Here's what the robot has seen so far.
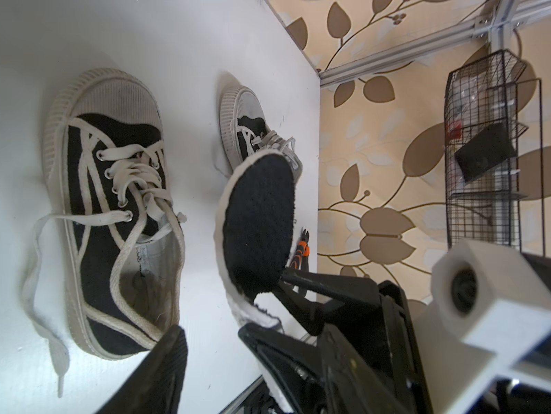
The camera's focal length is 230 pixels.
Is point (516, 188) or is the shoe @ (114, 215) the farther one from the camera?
Point (516, 188)

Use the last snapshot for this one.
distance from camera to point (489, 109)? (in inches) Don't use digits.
Twenty inches

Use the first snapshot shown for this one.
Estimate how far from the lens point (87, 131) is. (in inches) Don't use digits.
Seven inches

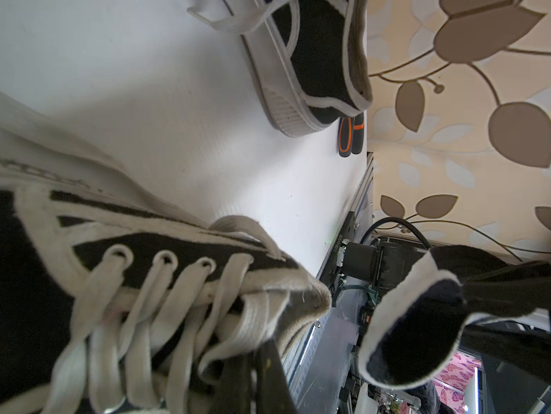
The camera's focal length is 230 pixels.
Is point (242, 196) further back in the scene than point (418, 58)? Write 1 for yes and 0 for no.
0

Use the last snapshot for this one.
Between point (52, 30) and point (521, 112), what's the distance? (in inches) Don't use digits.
Twenty-seven inches

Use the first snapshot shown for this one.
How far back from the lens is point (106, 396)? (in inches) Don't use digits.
Eight inches

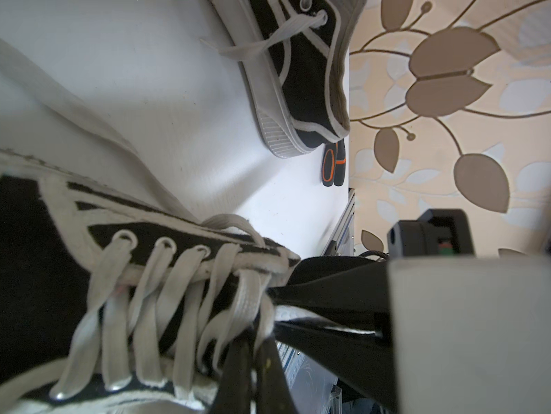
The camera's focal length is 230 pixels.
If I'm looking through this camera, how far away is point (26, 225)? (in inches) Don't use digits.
Three inches

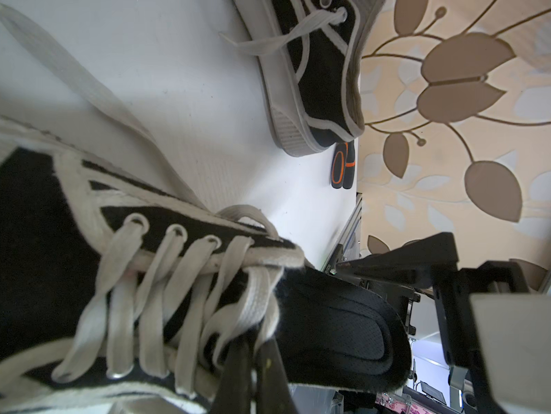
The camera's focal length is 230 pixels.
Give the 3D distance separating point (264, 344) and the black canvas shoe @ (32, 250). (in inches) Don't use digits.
Three inches

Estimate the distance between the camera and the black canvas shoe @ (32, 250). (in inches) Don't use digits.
Three inches

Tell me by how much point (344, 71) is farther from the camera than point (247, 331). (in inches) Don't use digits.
Four inches

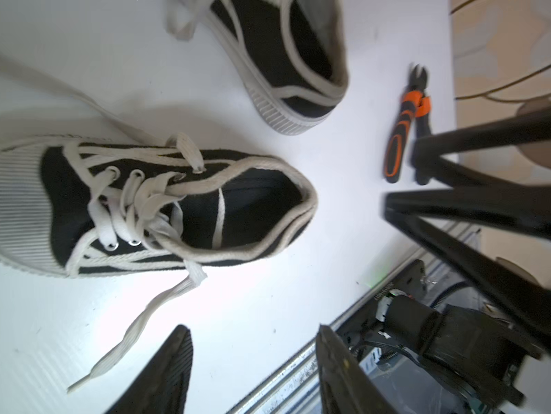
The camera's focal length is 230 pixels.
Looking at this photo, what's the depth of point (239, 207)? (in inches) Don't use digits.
Seven inches

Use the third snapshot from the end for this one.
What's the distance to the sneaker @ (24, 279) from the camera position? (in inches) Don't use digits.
Three inches

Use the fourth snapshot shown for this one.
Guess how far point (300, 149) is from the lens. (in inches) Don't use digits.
Ten inches

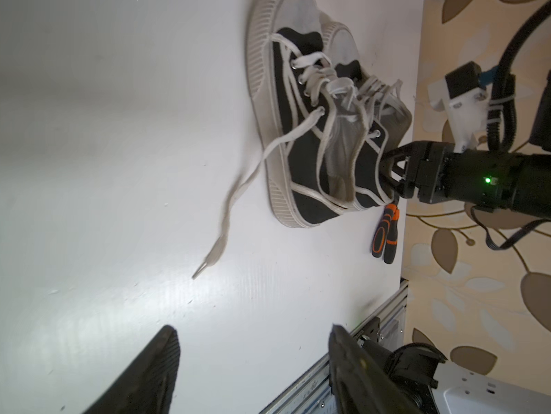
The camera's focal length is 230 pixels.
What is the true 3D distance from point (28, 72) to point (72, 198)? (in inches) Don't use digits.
Three inches

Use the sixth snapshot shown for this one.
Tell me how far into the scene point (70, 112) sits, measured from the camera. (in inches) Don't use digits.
Six inches

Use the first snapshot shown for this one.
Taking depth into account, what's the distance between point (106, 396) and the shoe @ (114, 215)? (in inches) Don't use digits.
Seven inches

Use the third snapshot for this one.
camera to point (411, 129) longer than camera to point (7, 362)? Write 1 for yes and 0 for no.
1

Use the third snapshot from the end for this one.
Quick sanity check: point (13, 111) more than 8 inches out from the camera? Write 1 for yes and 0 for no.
0

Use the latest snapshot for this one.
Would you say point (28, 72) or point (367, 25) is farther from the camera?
Point (367, 25)

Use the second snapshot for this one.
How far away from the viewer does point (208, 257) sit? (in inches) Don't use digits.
Four inches

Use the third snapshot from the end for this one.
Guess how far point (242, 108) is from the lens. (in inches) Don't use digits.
Eight inches

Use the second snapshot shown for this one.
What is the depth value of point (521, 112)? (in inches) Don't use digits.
Nineteen inches

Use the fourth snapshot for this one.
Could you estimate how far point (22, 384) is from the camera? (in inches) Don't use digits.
Three inches

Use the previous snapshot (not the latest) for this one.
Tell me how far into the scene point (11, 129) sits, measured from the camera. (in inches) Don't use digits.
Five inches

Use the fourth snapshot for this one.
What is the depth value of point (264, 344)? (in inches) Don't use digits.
Three inches

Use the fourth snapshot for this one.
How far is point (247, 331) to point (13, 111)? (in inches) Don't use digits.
Five inches

